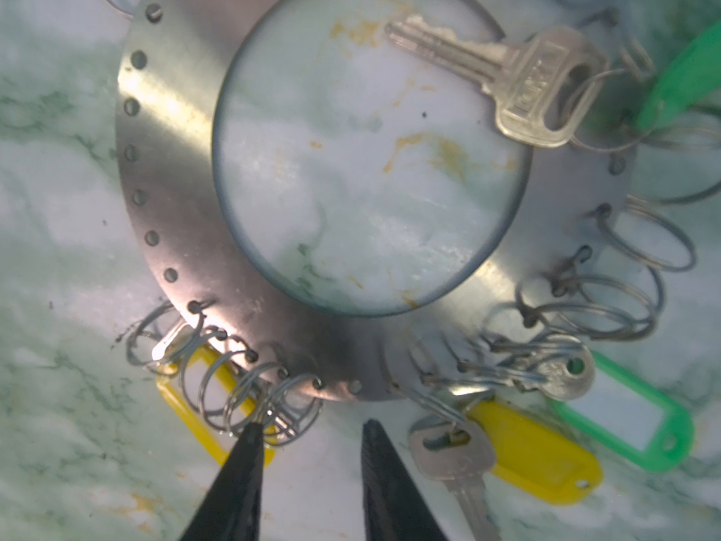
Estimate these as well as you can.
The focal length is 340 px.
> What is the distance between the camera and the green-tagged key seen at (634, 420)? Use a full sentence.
The distance from the camera to the green-tagged key seen at (634, 420) comes out to 10.9 centimetres.
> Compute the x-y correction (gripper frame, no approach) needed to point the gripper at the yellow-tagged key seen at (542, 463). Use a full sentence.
In the tool frame, pointing the fingers straight at the yellow-tagged key seen at (542, 463) calls for a shift of 7.5 centimetres to the right and 2.2 centimetres down.
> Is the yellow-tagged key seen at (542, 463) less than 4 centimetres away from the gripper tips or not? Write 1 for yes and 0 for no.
0
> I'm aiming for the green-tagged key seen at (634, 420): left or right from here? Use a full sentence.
Measured against the claw, the green-tagged key seen at (634, 420) lies right.
